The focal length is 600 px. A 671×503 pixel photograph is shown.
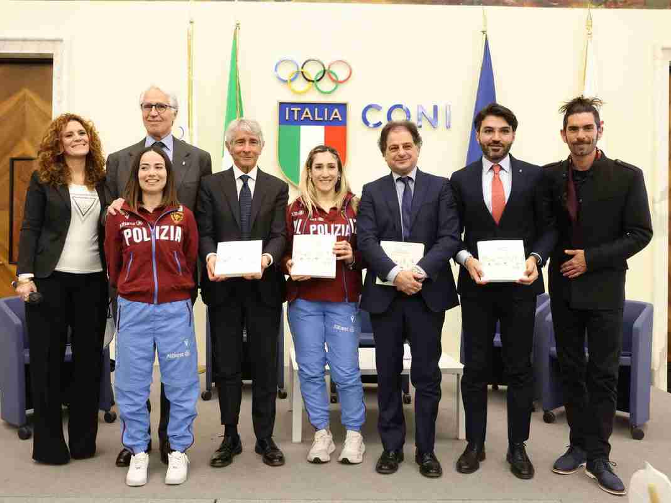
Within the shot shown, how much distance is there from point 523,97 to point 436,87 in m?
0.82

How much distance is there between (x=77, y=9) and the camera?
5.43 meters

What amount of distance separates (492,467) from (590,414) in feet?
1.88

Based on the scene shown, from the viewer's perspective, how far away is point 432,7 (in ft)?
18.2

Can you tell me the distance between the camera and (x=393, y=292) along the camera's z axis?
305 centimetres

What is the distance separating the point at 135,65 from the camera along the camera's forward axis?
17.9 feet

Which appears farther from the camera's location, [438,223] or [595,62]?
[595,62]

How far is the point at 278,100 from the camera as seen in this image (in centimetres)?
545

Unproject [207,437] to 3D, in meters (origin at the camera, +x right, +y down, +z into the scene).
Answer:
(-0.79, 1.15, 3.69)

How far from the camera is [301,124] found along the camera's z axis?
17.9ft

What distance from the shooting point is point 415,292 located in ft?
9.75

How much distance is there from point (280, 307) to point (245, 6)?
11.2ft

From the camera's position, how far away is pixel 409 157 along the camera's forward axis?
310 centimetres

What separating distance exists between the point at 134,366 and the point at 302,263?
3.19 feet

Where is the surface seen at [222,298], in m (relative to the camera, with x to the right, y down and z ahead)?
(-0.58, 0.24, 3.10)

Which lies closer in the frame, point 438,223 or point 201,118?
point 438,223

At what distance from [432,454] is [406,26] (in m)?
3.96

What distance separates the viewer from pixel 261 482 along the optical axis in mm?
2956

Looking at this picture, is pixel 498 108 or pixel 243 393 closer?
pixel 498 108

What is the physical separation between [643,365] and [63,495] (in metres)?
3.43

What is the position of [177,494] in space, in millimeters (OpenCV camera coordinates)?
(-744, 1140, 2802)
